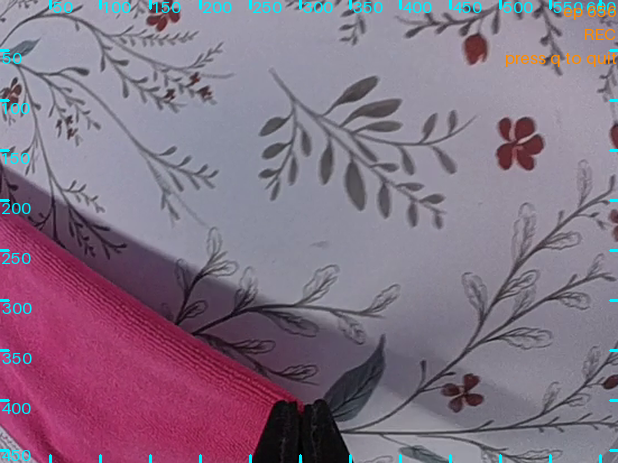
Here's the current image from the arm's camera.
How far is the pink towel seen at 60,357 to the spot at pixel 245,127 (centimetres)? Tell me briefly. About 11.6 cm apart.
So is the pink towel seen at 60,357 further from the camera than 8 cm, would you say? yes
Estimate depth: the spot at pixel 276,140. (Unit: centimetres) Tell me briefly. Approximately 11.3 cm.
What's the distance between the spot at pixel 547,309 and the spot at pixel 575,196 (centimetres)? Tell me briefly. 3.6 cm
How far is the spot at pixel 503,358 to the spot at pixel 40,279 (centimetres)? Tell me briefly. My estimate is 16.3 cm.
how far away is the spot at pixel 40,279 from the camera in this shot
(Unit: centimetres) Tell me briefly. 11.8 cm or so.
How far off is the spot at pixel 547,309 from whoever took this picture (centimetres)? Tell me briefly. Looks like 10.2 cm.
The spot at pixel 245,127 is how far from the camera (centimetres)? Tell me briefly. The depth is 11.4 cm.
